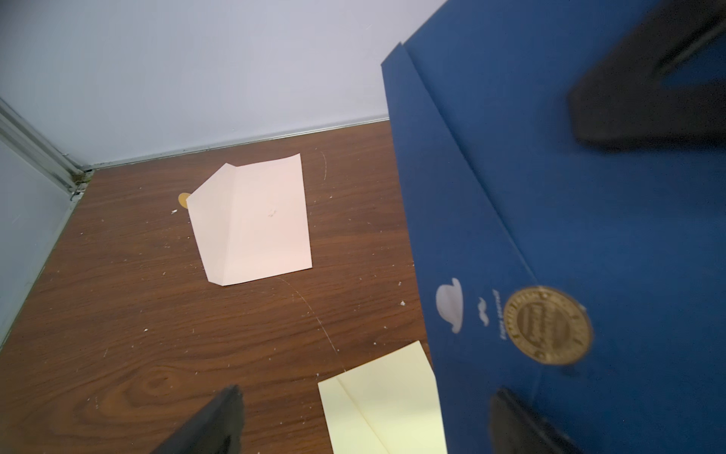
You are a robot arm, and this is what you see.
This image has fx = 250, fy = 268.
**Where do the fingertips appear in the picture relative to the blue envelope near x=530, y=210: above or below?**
Below.

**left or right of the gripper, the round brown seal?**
Right.

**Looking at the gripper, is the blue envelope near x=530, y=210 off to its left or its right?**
Right.

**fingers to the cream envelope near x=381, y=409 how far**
6.7 inches.

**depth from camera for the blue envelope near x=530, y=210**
3.0 inches.

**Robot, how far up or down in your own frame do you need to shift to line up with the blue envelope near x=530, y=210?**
2.5 inches up.

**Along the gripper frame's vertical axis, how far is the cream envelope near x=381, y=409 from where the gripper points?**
5.7 inches down.

